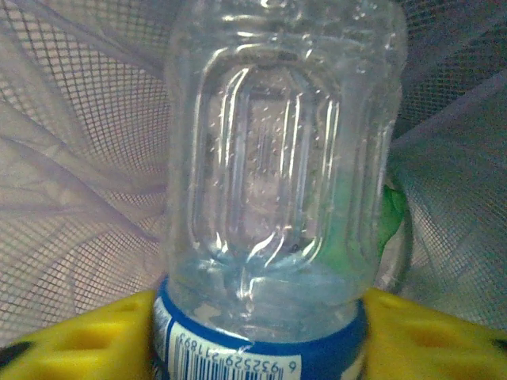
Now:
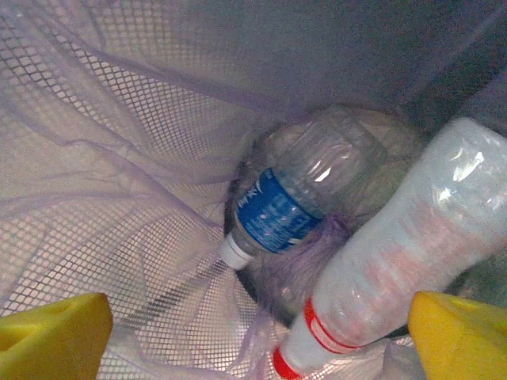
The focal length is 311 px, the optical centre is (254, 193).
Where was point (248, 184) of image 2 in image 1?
hidden
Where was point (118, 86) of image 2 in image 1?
[48, 63]
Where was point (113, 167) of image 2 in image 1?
[36, 171]
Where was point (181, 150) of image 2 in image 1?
[121, 153]
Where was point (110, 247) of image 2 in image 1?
[30, 276]
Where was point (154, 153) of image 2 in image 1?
[90, 155]
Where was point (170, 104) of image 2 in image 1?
[113, 95]
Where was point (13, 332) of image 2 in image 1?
on the gripper
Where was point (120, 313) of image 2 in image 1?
hidden
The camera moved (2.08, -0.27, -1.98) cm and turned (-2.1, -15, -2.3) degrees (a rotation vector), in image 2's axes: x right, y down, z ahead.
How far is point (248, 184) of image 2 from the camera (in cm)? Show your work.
Match in image 1: hidden, so can't triangulate
Estimated depth ≈ 28.5 cm
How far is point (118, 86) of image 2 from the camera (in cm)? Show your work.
Match in image 1: (48, 63)
Lens distortion: small
Without the rotation = (48, 63) rotated by (2.1, 15, 2.3) degrees = (152, 60)
Shift in x = 152 - 118 = 34 px
Pixels from centre = 152 - 254 = -102 px
Depth = (focal length × move right - pixels from centre × move ahead) / shift = (311 × 2.08 - (-102) × (-1.98)) / 34 = (646.88 - 201.96) / 34 = 444.92 / 34 = 13.1 cm
